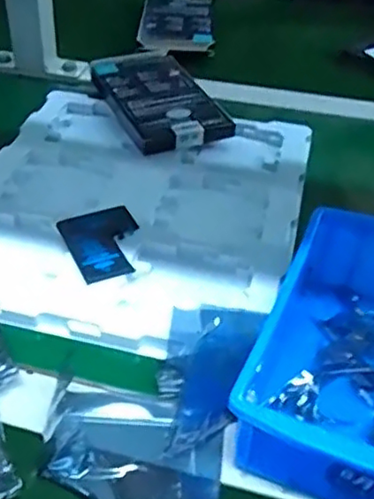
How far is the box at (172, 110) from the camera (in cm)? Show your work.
Opposite edges: (90, 64), (234, 134)
Actual size: about 16.6 cm
Apparent size = sqrt((234 - 90)^2 + (134 - 64)^2) = 160 px
Focal length: about 650 px
Depth = focal length * actual size / apparent size = 650 * 16.6 / 160 = 67.4 cm
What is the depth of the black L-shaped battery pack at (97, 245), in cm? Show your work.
Opposite edges: (66, 245), (139, 226)
Actual size: about 5.9 cm
Apparent size = sqrt((139 - 66)^2 + (245 - 226)^2) = 75 px
Depth = focal length * actual size / apparent size = 650 * 5.9 / 75 = 51.1 cm
